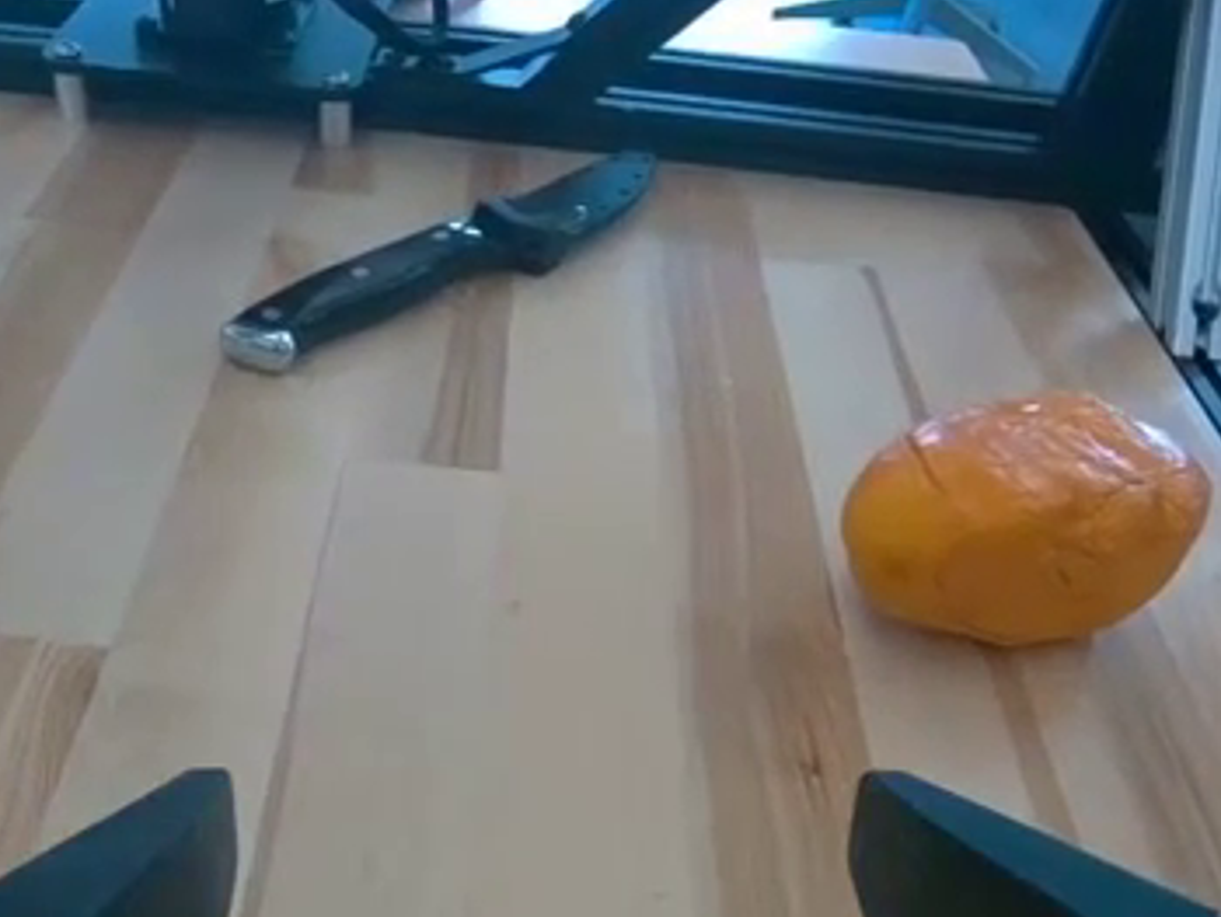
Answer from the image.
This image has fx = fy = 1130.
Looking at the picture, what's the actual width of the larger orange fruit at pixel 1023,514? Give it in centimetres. Looks like 5.9 cm.
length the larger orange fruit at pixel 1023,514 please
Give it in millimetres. Looks like 85 mm.
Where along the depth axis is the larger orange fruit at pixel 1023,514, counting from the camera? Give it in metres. About 0.252 m from the camera.
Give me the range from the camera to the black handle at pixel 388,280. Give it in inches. It's about 14.4 in away.
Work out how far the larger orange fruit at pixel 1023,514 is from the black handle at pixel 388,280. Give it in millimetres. About 208 mm, straight-line.
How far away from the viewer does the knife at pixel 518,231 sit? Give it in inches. Depth: 15.4 in.
